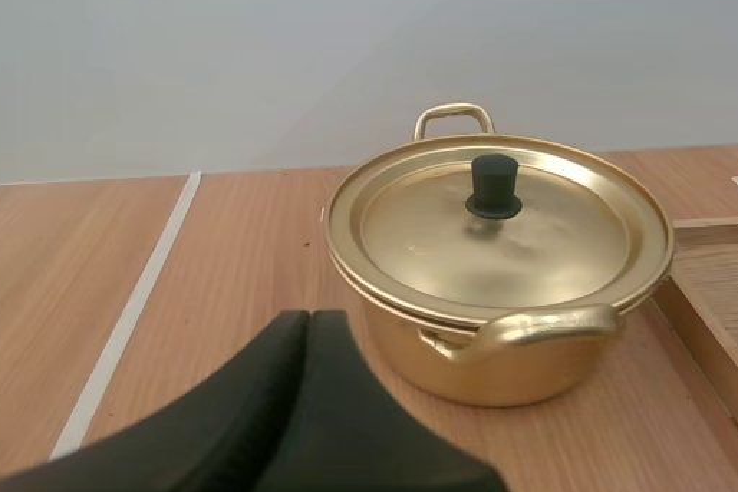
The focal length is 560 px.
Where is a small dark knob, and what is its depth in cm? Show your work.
Pixel: (494, 202)
Opposite edges: (493, 155), (493, 218)
Size in pixels = 218 - 155 = 63 px
True size ≈ 3.1 cm
Depth = focal length · true size / size in pixels = 560 · 3.1 / 63 = 27.6 cm
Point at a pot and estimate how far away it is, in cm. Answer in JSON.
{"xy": [498, 254], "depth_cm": 25.3}
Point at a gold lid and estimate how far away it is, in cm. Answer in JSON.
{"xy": [590, 240], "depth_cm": 26.2}
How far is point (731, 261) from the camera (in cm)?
34.1
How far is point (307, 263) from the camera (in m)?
0.376
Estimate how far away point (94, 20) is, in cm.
42.2
